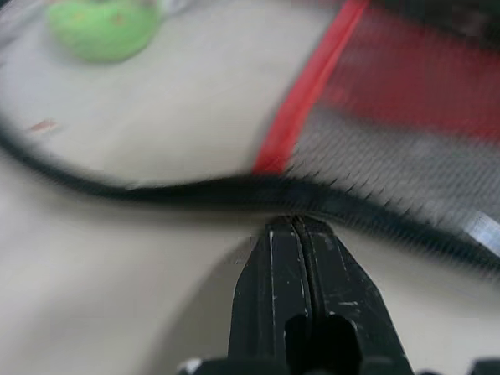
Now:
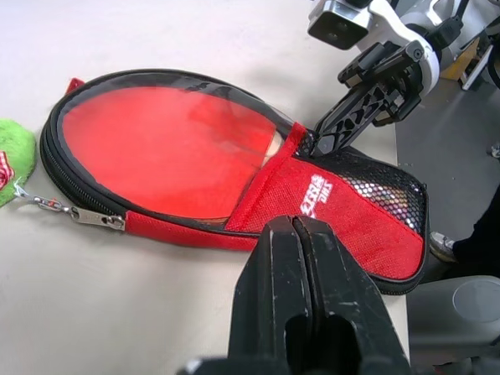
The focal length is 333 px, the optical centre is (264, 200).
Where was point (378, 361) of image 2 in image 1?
on the gripper
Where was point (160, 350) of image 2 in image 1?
out of view
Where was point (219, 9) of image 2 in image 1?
out of view
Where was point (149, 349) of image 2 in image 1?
out of view
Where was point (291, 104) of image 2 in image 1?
out of view
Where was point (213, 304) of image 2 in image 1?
out of view
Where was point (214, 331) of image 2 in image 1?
out of view
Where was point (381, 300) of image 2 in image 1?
on the gripper
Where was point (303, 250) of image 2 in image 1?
on the gripper
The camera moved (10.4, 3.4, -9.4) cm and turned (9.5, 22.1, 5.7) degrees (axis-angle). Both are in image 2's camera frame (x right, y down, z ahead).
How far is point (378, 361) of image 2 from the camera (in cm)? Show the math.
Same point in image 1: it moves with the camera, so can't triangulate
Estimated depth ≈ 5.4 cm
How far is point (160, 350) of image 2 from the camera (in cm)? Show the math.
Same point in image 1: out of view, so can't triangulate
Estimated depth ≈ 15.4 cm
